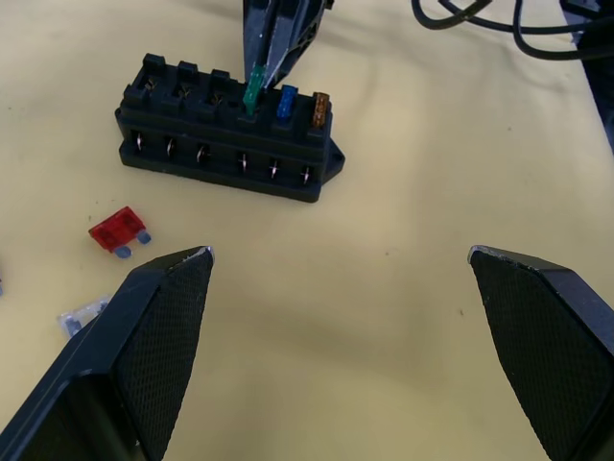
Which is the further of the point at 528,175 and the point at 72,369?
the point at 528,175

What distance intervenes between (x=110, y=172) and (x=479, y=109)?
230 millimetres

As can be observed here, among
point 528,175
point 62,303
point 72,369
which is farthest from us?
point 528,175

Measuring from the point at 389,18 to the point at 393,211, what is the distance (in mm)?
190

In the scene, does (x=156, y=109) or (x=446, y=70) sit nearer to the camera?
(x=156, y=109)

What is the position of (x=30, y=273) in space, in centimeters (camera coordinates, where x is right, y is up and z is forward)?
(-11.3, -2.0, 15.5)

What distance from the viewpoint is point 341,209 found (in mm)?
194

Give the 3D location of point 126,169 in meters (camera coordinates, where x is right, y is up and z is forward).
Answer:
(-0.090, 0.028, 0.192)

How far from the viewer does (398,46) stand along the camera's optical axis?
0.28 metres

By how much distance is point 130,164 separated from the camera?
185 millimetres

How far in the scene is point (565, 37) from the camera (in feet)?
1.05

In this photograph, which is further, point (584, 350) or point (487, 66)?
point (487, 66)

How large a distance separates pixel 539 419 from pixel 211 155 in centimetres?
15.6

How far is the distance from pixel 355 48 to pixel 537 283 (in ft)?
0.80

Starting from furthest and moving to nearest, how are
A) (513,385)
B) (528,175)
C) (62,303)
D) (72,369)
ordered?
1. (528,175)
2. (62,303)
3. (513,385)
4. (72,369)

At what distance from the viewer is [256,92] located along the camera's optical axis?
0.543ft

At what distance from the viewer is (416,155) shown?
0.720 feet

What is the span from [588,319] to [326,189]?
146mm

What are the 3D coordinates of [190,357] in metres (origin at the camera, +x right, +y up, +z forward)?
(-0.026, -0.030, 0.085)

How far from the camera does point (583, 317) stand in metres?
0.06

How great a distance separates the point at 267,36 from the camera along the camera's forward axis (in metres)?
0.17

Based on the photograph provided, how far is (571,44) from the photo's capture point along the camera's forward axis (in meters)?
0.32

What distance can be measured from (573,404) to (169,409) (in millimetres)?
72
